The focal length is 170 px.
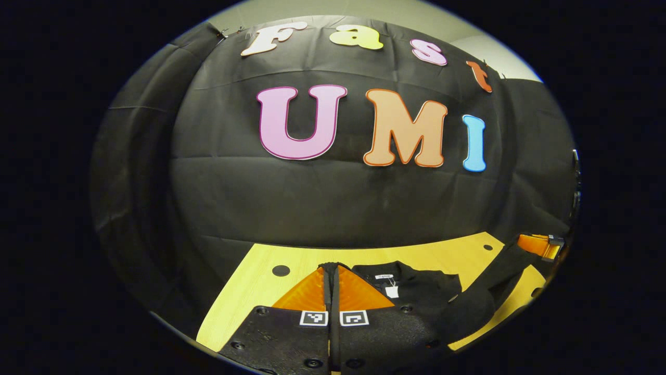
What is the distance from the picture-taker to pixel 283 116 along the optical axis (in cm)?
48.5

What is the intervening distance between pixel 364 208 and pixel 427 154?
0.31 m

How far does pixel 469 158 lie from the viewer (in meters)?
0.48

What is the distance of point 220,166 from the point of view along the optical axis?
495 mm

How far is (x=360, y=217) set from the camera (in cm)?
55.7

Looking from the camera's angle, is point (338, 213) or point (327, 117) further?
point (338, 213)

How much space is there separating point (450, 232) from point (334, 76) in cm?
86.3

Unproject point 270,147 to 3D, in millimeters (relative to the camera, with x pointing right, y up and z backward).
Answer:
(-208, 160, -503)

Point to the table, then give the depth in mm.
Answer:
(249, 281), 334 mm

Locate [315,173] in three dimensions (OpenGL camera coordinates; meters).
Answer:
(-0.058, 0.057, -0.523)

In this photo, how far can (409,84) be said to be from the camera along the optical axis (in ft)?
1.45

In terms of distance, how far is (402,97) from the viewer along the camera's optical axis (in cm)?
45.5

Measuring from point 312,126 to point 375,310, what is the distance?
21.15 inches

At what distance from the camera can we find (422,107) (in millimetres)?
451

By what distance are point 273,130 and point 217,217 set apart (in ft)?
1.40

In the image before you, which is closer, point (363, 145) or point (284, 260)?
point (284, 260)

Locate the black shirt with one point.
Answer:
[416,286]

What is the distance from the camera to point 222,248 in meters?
0.54
